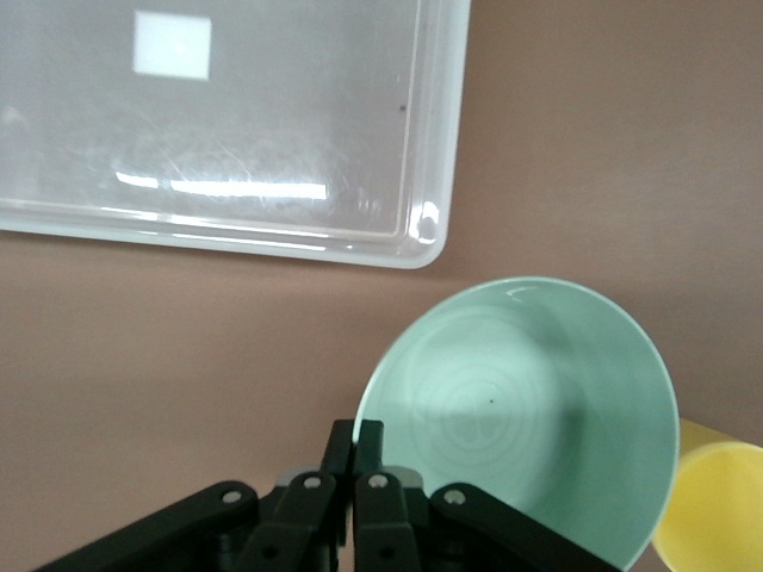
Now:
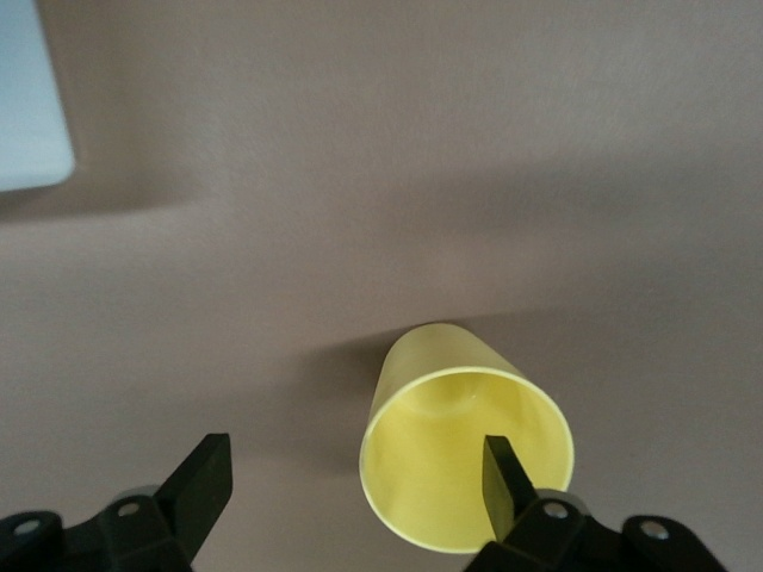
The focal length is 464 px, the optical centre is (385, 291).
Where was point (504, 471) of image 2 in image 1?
on the gripper
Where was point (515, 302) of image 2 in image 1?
[703, 403]
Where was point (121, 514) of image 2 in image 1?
on the gripper
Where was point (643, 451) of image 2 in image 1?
out of view
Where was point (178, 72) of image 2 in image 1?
[505, 195]
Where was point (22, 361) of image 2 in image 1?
[319, 379]
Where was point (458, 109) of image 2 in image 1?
[690, 257]
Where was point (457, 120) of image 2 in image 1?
[687, 265]
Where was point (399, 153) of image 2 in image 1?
[643, 280]
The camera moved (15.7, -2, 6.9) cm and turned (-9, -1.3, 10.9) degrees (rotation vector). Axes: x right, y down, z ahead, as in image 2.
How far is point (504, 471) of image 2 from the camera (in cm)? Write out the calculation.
In image 1: it moves with the camera, so can't triangulate
Estimated depth: about 12.6 cm
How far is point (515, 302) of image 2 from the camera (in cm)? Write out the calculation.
In image 1: (703, 403)
Lens distortion: small
Without the rotation = (703, 403) rotated by (9, 1.3, -10.9) degrees = (722, 267)
Disparity in x = 722 - 515 = 207 px
Pixels from centre = 722 - 385 = 337 px
Depth = (focal length * move right - pixels from centre * move ahead) / disparity = (464 * 15.7 - 337 * 6.9) / 207 = (7284.8 - 2325.3) / 207 = 4959.5 / 207 = 24.0 cm
